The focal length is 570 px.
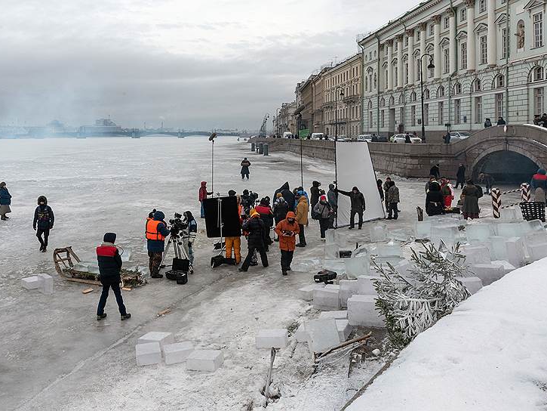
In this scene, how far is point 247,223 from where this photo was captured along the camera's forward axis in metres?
11.9

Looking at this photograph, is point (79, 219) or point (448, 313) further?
point (79, 219)

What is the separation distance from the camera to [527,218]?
48.1 ft

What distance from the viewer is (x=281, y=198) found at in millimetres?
15061

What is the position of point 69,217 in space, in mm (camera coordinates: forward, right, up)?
(20794, -7312, -448)

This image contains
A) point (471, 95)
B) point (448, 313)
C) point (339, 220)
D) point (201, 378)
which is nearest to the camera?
point (448, 313)

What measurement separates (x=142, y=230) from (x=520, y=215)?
10.8 metres

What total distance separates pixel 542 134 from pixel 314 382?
2303 cm

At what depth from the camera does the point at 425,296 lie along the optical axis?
6.24 m

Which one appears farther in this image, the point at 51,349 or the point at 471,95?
the point at 471,95

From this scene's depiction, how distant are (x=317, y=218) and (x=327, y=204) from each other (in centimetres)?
53

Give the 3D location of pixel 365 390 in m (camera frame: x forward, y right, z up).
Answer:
(3.88, 0.62, -1.25)

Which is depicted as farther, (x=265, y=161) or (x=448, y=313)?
(x=265, y=161)

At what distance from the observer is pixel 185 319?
9.09 m

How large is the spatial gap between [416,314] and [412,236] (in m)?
8.31

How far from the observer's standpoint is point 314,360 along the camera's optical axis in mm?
6815

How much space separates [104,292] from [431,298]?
17.3 feet

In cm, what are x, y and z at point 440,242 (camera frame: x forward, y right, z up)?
(939, 276, -61)

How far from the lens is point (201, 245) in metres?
15.3

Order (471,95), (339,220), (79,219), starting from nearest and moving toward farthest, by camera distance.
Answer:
(339,220) → (79,219) → (471,95)

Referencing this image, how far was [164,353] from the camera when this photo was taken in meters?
7.19

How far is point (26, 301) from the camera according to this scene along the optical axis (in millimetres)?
10509

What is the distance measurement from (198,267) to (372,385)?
9.19 metres
